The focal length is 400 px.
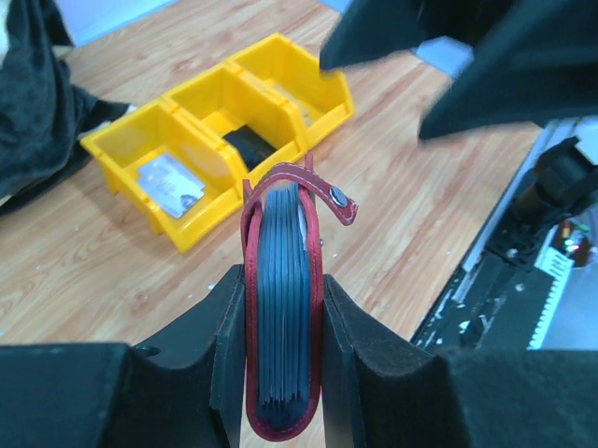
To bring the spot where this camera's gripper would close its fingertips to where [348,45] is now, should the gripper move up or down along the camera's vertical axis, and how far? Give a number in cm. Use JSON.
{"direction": "up", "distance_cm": 10.0}

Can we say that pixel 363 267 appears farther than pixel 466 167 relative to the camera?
No

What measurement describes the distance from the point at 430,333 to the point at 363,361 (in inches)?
18.62

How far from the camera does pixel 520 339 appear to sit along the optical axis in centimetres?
51.1

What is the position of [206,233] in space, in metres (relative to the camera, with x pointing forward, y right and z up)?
(0.496, -0.115, -0.012)

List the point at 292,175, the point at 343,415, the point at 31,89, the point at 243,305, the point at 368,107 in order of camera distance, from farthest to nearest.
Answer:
the point at 368,107, the point at 31,89, the point at 292,175, the point at 243,305, the point at 343,415

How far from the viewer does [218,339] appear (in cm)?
8.5

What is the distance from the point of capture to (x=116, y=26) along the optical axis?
2.365ft

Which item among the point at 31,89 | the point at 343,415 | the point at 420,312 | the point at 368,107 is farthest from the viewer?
the point at 368,107

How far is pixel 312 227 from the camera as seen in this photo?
0.137 m

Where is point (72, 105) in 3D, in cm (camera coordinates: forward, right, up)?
(50.8, -29.1, 15.2)

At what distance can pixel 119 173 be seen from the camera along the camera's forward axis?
0.460 metres

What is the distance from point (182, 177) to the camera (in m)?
0.561

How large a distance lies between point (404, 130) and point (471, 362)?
68.9 centimetres

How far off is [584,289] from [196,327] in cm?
64.6

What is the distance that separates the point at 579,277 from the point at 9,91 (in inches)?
29.41

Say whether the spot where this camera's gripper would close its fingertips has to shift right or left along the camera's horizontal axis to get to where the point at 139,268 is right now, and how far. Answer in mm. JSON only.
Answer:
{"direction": "left", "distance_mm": 191}

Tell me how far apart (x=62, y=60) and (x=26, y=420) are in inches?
24.86

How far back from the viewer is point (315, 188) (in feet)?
0.506

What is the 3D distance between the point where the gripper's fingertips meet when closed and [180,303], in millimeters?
357

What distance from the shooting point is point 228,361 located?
0.253ft

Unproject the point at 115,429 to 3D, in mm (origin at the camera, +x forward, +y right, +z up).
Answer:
(36, -17, -19)

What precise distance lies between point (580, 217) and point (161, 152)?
645 millimetres

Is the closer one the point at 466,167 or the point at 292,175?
the point at 292,175

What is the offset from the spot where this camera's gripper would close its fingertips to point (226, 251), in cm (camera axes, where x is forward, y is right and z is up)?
(36.7, -8.9, -1.5)

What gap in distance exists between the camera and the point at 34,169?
17.42 inches

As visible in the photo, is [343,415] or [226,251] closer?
[343,415]
